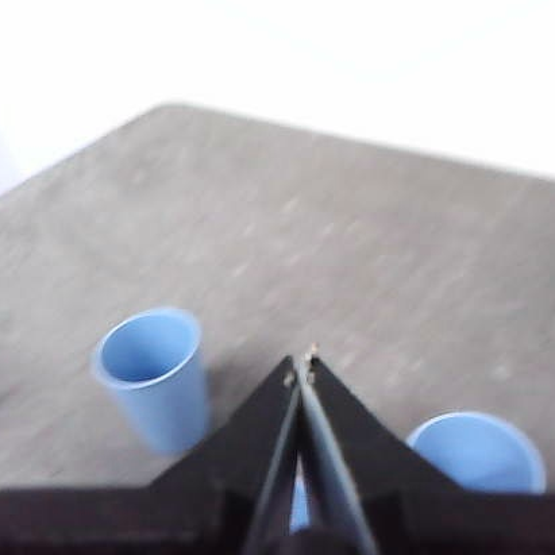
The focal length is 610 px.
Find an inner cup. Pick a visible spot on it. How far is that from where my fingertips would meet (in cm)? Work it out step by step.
Where the fingertips would meet: at (300, 370), depth ≈ 13.4 cm
Inner cup: at (147, 346), depth ≈ 52.9 cm
Forward = object depth − fingertip depth = 52.9 − 13.4 = 39.5 cm
Right of the fingertips ≈ -13.3 cm
Down from the fingertips ≈ 5.5 cm
Distance = √(forward² + right² + down²) = √(39.5² + (-13.3)² + 5.5²) = 42.0 cm
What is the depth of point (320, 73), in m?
0.91
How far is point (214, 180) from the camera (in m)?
0.89
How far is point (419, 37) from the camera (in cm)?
78.2
